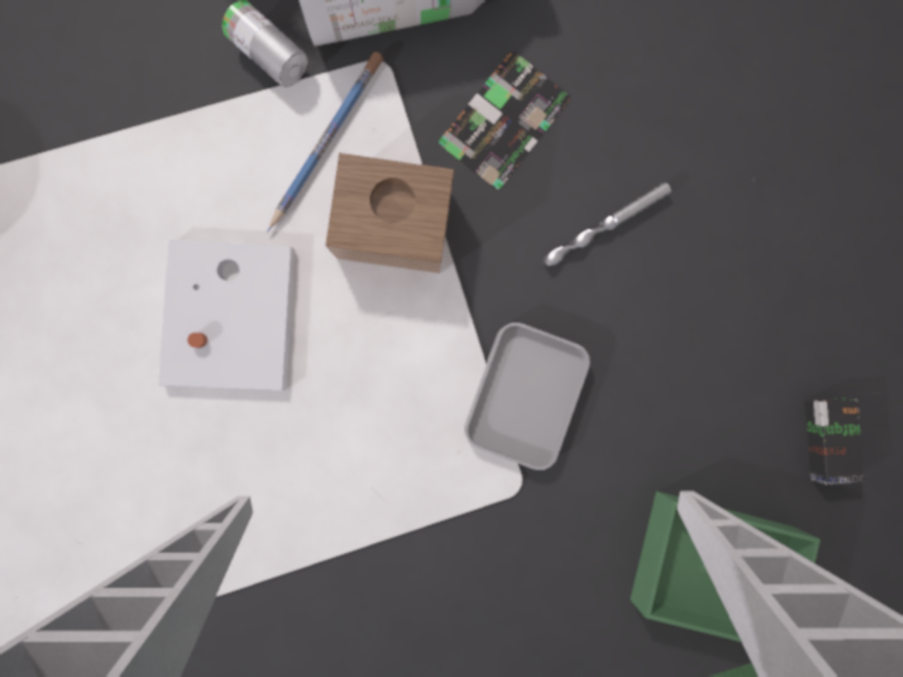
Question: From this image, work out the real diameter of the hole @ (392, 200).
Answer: 1.1 in.

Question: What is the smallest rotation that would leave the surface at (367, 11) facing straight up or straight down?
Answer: 71 deg.

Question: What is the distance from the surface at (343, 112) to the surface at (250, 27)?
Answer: 2.9 in.

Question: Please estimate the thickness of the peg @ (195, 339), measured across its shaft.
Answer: 0.4 in.

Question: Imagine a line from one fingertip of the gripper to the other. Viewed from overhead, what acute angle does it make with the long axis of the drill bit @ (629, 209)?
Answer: 31 deg.

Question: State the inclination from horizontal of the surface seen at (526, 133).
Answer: 0 deg.

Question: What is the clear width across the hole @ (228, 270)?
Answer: 0.6 in.

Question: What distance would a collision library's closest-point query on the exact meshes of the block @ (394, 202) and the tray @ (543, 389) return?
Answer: 2.2 in.

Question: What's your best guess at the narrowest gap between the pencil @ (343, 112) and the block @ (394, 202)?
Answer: 0.8 in.

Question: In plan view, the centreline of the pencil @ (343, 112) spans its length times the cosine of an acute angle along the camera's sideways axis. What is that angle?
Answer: 59 deg.

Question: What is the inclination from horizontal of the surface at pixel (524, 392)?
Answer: 0 deg.

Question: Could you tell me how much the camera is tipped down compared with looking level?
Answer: 87 deg.

